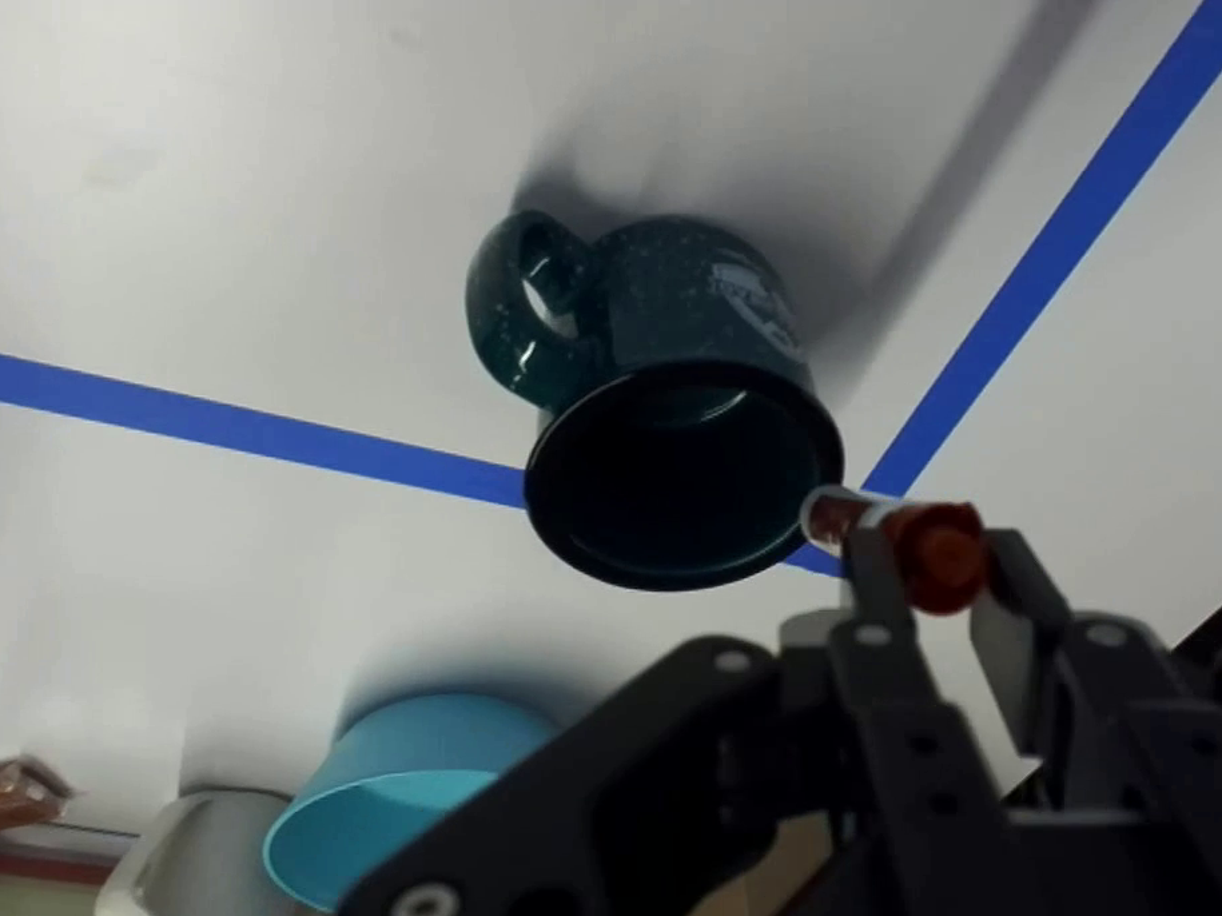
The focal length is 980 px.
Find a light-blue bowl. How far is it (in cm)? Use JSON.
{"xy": [426, 749], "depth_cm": 48.2}
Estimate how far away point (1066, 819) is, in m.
0.096
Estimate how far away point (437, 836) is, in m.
0.091
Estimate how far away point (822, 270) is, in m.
0.374
